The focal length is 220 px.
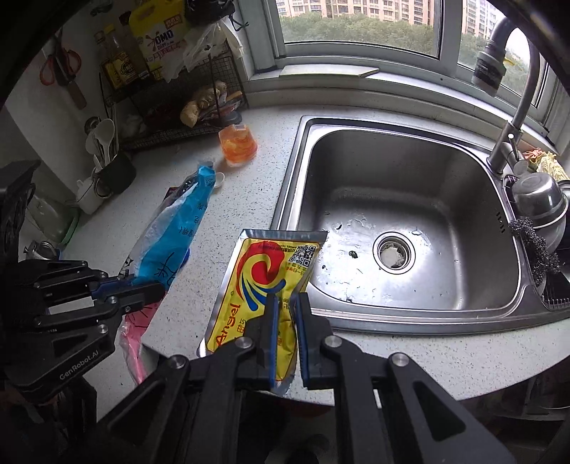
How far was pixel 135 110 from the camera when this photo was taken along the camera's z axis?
40.8cm

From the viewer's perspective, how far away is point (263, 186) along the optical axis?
1.021 ft

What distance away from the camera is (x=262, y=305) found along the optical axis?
0.12 metres

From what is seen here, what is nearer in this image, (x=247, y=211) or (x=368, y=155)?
(x=247, y=211)

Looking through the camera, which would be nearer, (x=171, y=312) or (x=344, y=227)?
(x=171, y=312)

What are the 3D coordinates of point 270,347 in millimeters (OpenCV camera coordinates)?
(-6, 41, 77)

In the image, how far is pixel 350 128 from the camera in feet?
1.20

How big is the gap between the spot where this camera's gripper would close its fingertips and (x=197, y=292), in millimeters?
161

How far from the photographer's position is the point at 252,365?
6.9 cm

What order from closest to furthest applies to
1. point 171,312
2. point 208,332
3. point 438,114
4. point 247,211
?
1. point 208,332
2. point 171,312
3. point 247,211
4. point 438,114

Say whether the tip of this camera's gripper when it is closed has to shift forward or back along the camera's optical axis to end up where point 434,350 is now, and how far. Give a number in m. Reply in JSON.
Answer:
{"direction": "forward", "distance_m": 0.042}

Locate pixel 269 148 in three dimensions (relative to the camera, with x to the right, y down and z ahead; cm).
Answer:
(-3.1, -16.3, 35.5)

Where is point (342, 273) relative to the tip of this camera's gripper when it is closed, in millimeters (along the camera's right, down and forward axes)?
(109, 26, 291)

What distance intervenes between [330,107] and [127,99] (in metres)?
0.54

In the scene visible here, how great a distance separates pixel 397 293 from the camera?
38.4 cm

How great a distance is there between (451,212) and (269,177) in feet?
1.44

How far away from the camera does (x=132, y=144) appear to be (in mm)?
411

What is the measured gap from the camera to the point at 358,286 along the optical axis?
1.321 feet

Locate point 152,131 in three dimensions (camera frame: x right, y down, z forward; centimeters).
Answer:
(-33.4, -27.3, 41.1)

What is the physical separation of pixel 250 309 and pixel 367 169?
0.42m

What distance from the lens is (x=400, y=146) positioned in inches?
14.37

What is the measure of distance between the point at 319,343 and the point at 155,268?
11.3 cm

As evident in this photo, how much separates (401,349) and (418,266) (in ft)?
0.92

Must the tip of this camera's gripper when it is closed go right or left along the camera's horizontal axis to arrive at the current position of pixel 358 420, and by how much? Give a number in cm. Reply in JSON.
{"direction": "right", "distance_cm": 1.8}

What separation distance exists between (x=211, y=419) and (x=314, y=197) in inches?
15.79

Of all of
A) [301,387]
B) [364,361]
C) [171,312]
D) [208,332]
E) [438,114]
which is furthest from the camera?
[438,114]

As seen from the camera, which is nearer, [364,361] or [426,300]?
[364,361]
